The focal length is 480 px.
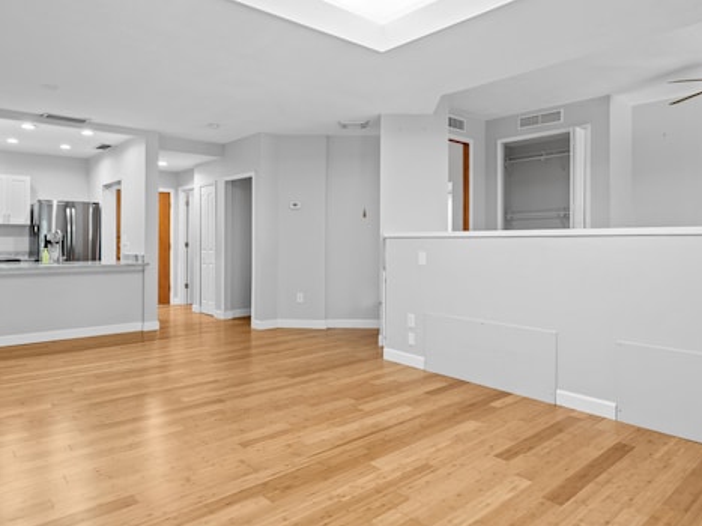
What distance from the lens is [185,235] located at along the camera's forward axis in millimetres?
9132

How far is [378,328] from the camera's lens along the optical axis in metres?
6.78

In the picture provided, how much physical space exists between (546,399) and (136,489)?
2803 millimetres

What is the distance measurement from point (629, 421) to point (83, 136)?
7041 mm

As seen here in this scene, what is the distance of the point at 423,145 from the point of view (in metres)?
5.63

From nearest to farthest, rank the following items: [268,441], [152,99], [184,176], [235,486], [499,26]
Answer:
1. [235,486]
2. [268,441]
3. [499,26]
4. [152,99]
5. [184,176]

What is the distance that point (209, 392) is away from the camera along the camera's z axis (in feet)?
12.4

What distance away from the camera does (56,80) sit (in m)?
4.36

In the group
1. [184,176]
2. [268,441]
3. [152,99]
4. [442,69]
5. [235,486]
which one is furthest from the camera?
[184,176]

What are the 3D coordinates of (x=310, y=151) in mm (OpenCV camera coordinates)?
(-584, -1593, 6861)

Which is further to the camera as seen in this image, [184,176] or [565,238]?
[184,176]

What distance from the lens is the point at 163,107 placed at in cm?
537

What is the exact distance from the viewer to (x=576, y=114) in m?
6.02

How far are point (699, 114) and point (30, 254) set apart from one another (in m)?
9.69

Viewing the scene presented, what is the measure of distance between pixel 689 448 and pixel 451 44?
3.07 meters

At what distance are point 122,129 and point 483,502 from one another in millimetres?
6123

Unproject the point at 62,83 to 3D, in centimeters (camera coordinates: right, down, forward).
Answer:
(-271, -168, 445)

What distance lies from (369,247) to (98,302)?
12.0 feet

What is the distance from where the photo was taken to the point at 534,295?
373cm

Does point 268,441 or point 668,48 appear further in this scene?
point 668,48

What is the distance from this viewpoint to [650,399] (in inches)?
123

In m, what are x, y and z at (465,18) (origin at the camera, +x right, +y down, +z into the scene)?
(0.76, -1.63, 3.25)

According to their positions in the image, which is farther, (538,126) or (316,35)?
(538,126)
